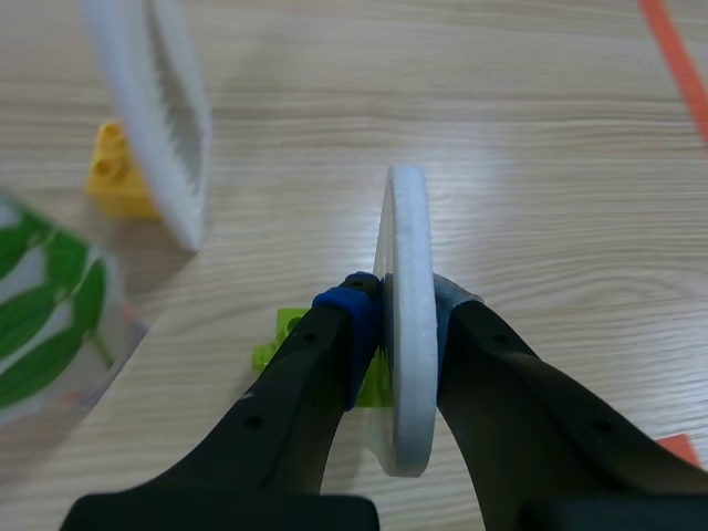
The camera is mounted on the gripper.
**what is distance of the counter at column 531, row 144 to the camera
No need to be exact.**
0.22 m

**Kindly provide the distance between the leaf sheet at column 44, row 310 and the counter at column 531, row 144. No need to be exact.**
0.22 m

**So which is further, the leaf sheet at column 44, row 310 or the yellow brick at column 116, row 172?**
The yellow brick

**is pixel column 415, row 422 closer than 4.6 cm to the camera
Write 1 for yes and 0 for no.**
0

